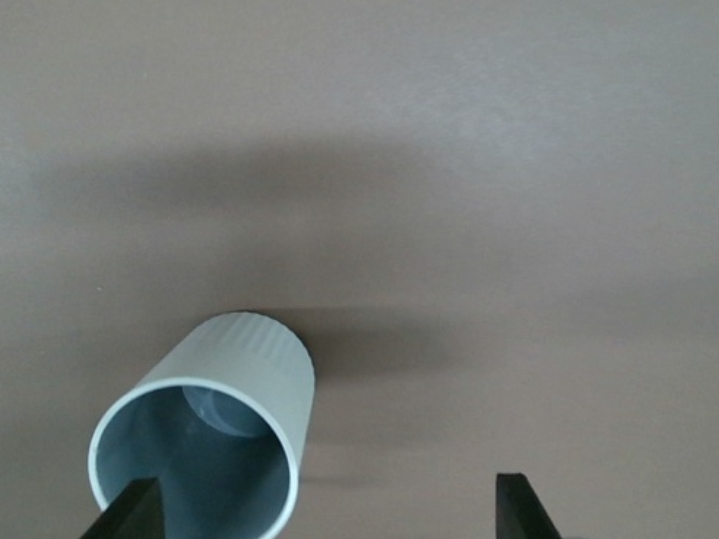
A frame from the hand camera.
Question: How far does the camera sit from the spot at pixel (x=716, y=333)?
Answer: ~299 mm

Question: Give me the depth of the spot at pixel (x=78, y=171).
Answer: ~295 mm

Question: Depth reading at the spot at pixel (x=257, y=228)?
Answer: ~298 mm

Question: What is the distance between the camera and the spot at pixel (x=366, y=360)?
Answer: ~312 mm

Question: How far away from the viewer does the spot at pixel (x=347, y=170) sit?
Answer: ~289 mm

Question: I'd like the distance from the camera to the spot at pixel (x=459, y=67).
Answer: ~275 mm

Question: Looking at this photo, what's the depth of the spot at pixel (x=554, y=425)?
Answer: ~315 mm

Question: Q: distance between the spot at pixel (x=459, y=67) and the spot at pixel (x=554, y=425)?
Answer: ~200 mm

